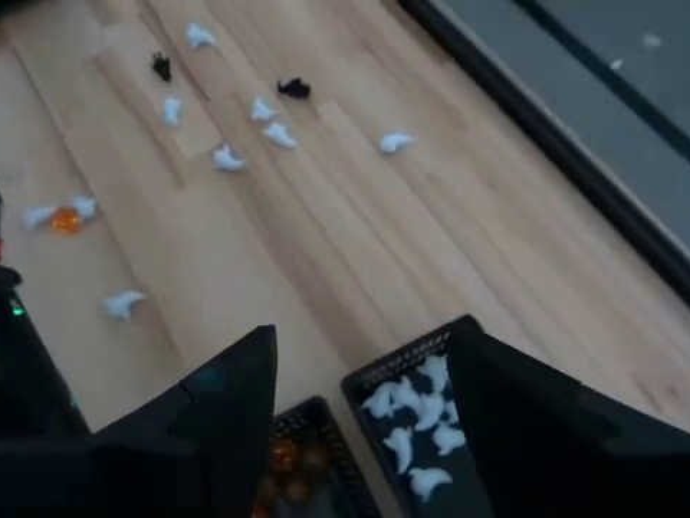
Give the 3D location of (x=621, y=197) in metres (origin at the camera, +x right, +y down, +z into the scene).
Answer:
(0.250, -0.055, 0.436)

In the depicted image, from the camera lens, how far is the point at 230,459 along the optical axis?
0.067 m

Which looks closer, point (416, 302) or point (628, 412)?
point (628, 412)

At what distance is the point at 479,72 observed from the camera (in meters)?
0.488

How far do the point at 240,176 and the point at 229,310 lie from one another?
0.434 feet

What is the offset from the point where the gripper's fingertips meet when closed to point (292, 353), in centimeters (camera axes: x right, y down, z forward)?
(-4.8, 5.9, 27.8)

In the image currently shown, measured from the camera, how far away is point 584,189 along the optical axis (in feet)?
1.474

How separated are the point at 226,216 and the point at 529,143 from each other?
30.5 cm

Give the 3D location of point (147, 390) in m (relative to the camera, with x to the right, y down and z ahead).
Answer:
(-0.161, 0.107, 0.371)

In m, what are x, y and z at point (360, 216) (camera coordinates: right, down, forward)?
(0.013, -0.039, 0.436)

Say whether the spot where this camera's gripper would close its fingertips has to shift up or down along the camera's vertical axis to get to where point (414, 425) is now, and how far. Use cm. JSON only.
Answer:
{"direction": "down", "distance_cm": 10.9}

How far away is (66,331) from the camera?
386 mm

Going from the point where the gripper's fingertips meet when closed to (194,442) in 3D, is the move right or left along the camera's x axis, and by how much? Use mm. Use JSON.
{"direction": "left", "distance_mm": 23}

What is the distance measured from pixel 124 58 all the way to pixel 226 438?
21.35 inches

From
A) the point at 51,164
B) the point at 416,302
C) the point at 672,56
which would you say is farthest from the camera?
the point at 672,56

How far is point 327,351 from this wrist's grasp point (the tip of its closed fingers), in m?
0.287

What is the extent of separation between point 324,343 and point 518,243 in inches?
7.76

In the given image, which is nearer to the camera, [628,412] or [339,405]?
[628,412]

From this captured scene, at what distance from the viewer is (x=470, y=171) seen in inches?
18.03

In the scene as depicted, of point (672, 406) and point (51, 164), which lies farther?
point (51, 164)

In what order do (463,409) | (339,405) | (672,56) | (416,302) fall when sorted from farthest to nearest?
(672,56), (416,302), (339,405), (463,409)

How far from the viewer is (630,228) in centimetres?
43.1

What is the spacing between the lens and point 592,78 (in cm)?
160.4

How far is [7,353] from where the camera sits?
203 mm

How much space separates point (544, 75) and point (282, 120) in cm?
142.4

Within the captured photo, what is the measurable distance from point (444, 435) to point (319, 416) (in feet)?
0.323

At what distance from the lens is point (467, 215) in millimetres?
441
